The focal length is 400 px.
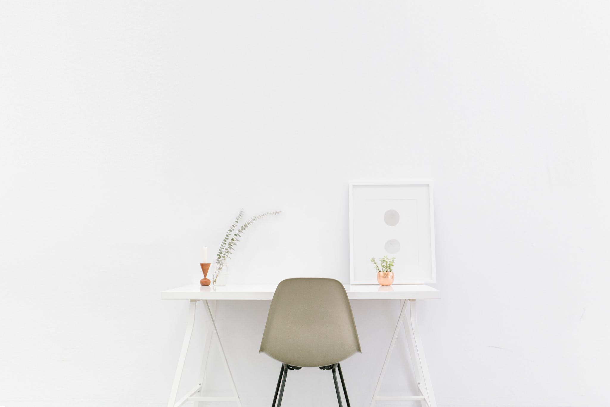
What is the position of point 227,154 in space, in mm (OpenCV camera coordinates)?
(-466, -298, 2436)

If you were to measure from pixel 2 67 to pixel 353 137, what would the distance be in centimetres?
225

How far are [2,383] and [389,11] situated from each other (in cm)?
322

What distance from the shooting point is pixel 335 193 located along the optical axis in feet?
7.80

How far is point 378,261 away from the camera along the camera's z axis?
2262 millimetres

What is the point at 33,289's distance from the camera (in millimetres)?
2457

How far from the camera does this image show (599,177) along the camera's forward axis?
7.69ft

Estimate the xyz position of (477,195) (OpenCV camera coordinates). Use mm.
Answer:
(1006, -47, 2350)

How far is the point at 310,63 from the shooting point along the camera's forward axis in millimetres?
2449

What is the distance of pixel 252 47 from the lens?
8.11 feet

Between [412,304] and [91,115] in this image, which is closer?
[412,304]

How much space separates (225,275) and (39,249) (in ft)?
3.91

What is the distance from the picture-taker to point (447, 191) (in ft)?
7.73

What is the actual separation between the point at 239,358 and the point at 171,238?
811mm

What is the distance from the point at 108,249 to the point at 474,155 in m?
2.26

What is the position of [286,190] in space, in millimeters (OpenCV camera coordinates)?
(-112, -74, 2393)

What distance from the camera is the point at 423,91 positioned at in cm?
242

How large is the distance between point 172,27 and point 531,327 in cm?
278

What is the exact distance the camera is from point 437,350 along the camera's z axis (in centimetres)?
231
